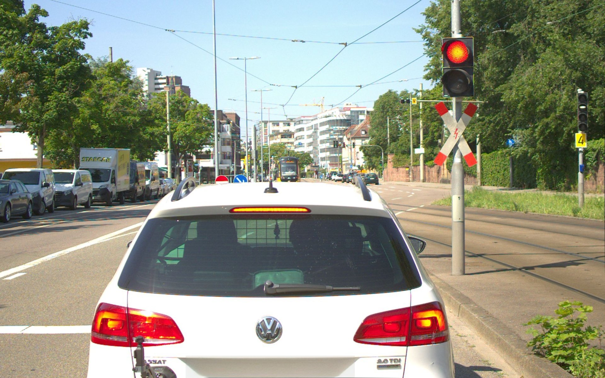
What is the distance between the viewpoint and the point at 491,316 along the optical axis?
10.1 meters

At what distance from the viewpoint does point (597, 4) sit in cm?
5965

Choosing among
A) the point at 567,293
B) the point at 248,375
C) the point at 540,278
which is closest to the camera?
the point at 248,375

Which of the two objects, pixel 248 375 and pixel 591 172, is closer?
pixel 248 375

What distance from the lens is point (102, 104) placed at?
6338cm

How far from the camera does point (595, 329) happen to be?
9117mm

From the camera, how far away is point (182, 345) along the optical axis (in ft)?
15.0

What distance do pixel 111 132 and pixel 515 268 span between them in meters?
51.8

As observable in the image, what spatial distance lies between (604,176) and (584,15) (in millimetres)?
8251

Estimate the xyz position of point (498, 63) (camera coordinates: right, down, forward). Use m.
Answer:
(10.79, -6.60, 58.73)

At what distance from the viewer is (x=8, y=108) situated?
47.0m

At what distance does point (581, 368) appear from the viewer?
24.6ft

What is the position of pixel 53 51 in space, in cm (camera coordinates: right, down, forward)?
(-1350, -725, 5901)

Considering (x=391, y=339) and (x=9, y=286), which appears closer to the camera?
(x=391, y=339)

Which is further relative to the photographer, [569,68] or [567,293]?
[569,68]

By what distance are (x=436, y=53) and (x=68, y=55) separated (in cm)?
2050

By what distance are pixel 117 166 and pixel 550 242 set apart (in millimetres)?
41322

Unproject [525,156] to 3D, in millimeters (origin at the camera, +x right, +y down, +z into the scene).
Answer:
(14141, -1807, 67993)

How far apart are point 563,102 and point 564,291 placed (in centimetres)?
4116

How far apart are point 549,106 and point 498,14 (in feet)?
20.5

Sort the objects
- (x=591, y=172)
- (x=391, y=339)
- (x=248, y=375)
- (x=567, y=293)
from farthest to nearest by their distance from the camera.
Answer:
(x=591, y=172)
(x=567, y=293)
(x=391, y=339)
(x=248, y=375)

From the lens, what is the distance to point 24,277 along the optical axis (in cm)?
1563

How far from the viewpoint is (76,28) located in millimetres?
56363
